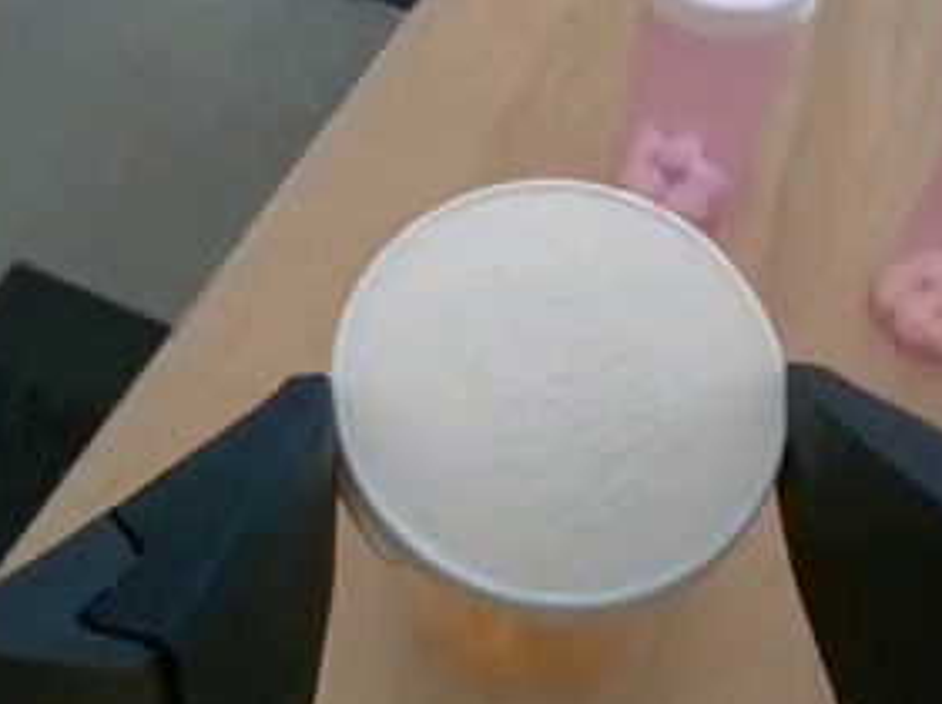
<question>Tell me if the white cap would slide into a 30 mm opening without touching the sides. (yes/no)</question>
<answer>No</answer>
